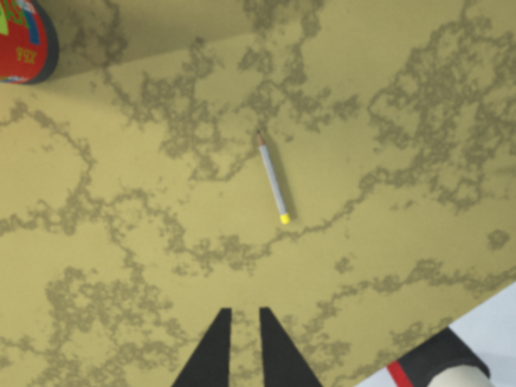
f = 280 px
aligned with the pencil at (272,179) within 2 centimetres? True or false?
false
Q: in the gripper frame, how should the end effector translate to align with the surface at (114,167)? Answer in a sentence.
Slide 11.5 centimetres to the left and 4.4 centimetres up.
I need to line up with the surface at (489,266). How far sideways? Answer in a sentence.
I'd say 26.8 centimetres to the right.
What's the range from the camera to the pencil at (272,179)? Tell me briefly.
Roughly 24.9 centimetres.
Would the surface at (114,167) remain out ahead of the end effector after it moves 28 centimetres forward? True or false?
false
